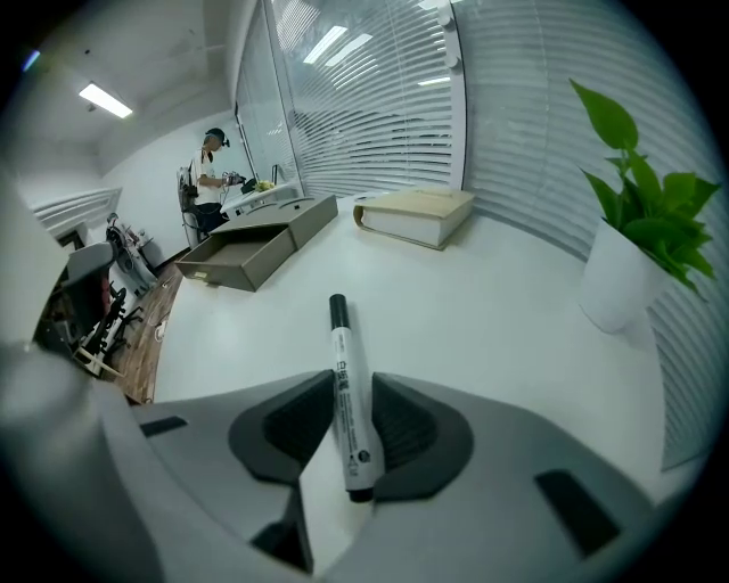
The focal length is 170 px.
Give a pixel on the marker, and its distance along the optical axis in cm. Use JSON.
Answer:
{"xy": [338, 323], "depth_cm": 13.8}

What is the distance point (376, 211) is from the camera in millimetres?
267

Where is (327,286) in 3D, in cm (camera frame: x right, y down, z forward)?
(-3.7, -0.4, 19.8)

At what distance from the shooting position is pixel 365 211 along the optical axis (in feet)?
0.93

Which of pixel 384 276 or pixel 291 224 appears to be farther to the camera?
pixel 291 224

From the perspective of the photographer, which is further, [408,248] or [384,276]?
[408,248]

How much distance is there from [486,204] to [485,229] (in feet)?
0.34

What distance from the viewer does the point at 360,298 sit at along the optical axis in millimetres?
177

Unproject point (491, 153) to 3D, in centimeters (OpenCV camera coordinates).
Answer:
(27.2, -28.0, 24.3)

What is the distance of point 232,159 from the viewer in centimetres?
231.0

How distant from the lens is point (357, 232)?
301 millimetres

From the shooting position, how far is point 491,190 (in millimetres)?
288

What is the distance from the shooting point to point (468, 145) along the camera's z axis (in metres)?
0.27

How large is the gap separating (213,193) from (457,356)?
3742 mm

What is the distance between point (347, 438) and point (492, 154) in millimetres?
493

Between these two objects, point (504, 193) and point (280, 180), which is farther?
point (280, 180)

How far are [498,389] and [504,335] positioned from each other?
0.168 feet

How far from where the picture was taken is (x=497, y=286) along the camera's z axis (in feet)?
0.54
